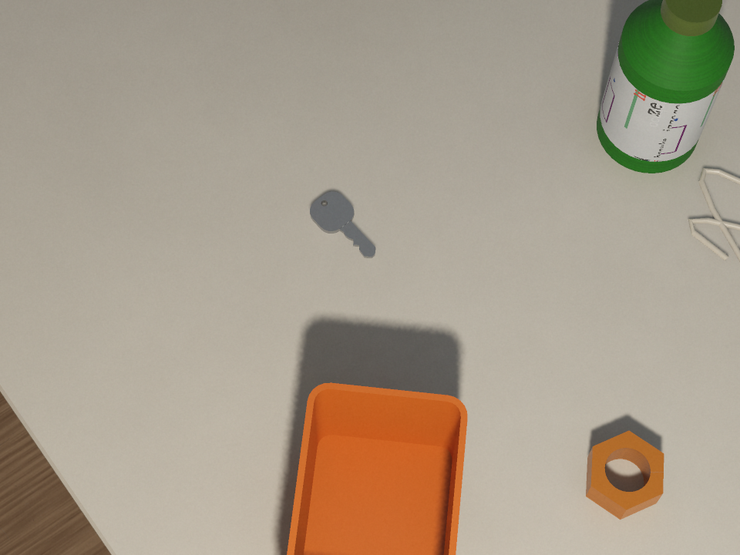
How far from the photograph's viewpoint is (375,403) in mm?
777

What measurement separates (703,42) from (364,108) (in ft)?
0.712

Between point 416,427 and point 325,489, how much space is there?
0.204 ft

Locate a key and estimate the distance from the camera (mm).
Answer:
[340,220], 886 mm

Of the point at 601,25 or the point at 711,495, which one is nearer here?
the point at 711,495

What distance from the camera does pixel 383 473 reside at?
824 millimetres

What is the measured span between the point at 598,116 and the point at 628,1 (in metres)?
0.092

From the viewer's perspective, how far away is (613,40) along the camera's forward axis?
3.091 feet

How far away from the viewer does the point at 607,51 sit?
0.939 metres

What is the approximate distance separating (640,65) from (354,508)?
286 mm

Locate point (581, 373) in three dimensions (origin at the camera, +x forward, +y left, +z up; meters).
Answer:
(0.852, -0.120, -0.054)

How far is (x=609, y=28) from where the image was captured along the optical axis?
94.6 cm

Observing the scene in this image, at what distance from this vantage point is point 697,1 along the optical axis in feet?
2.593

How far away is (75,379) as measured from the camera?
0.848 meters

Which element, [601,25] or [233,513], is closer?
[233,513]

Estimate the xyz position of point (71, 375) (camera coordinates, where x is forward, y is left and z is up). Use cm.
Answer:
(84.9, 16.8, -5.5)

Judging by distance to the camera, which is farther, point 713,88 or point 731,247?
point 731,247

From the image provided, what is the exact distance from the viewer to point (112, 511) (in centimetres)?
81.7
